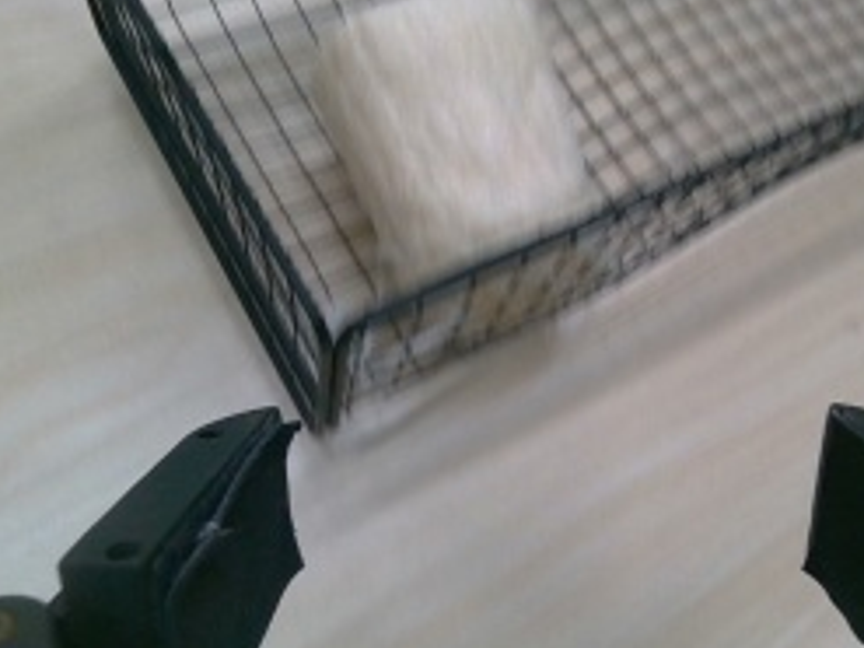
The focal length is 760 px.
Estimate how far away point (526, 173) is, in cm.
18.0
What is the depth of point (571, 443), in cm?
23.4
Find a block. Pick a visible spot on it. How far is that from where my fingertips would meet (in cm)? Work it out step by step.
Where the fingertips would meet: at (544, 457), depth ≈ 11.4 cm
Block: at (456, 106), depth ≈ 18.1 cm
Forward = object depth − fingertip depth = 18.1 − 11.4 = 6.7 cm
Right of the fingertips ≈ -1.5 cm
Down from the fingertips ≈ -7.9 cm
Total distance = √(forward² + right² + down²) = √(6.7² + (-1.5)² + (-7.9)²) = 10.5 cm
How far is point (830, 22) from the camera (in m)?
0.315
